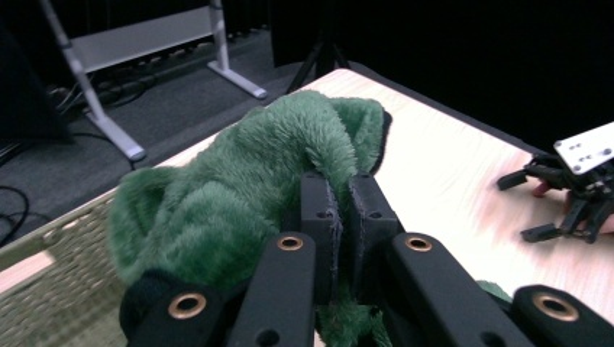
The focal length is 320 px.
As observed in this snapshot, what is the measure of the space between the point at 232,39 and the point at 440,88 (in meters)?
1.585

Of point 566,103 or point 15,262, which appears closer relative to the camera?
point 15,262

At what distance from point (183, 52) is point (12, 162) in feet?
3.805

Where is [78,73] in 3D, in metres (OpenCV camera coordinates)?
(-0.974, -0.431, 1.330)

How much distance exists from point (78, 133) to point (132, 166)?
37.9cm

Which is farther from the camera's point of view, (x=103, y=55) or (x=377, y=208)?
(x=103, y=55)

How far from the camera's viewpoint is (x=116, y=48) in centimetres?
145.6

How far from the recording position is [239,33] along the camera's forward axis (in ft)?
7.717

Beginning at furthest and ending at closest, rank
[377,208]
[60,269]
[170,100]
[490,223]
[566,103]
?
[170,100] > [566,103] > [490,223] > [60,269] > [377,208]

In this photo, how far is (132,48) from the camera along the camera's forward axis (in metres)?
1.510

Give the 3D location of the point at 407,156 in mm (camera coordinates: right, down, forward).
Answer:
(171, -29, 537)

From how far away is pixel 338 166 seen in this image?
10.4cm

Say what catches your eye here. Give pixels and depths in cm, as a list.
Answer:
- green cloth (238, 188): 11.0 cm

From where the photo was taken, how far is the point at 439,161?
0.535 m

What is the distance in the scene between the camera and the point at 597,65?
0.937 metres

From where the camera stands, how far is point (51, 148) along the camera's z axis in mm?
1403

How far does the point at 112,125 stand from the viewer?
148.9 centimetres

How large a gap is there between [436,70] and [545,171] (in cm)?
103.5
